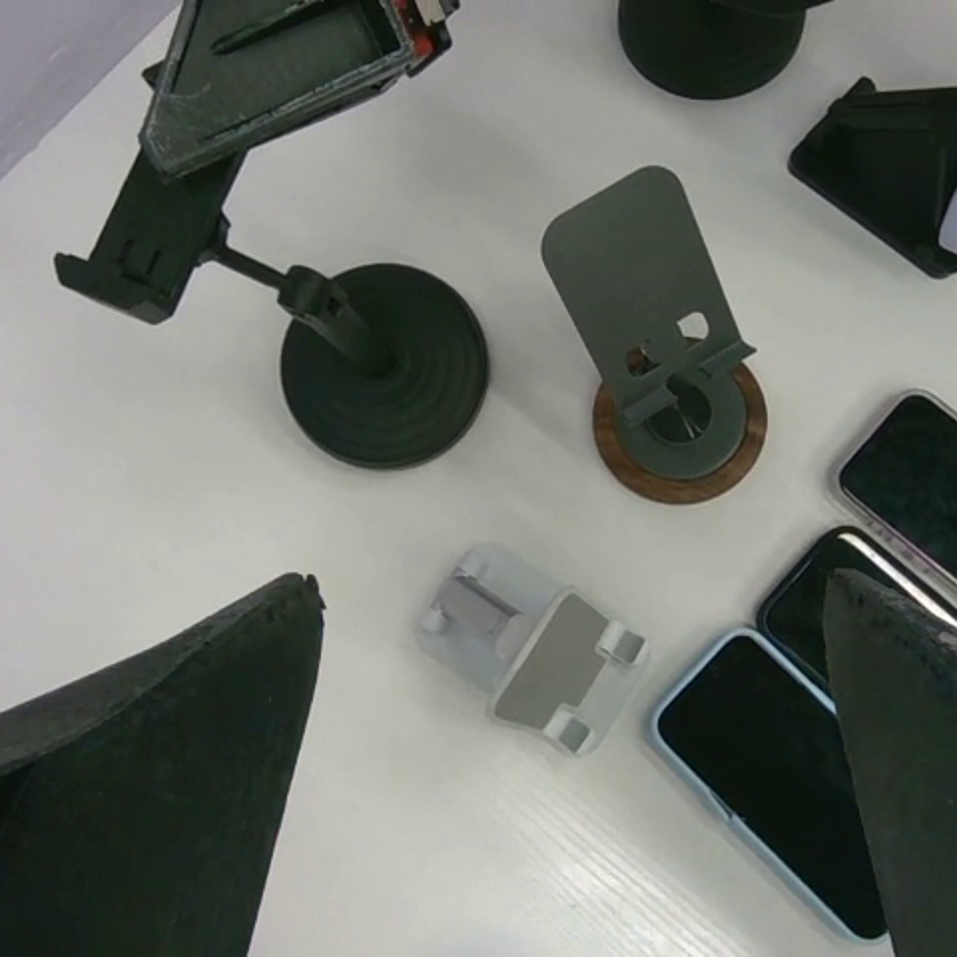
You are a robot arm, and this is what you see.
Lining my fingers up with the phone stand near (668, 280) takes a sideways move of four centimetres right.
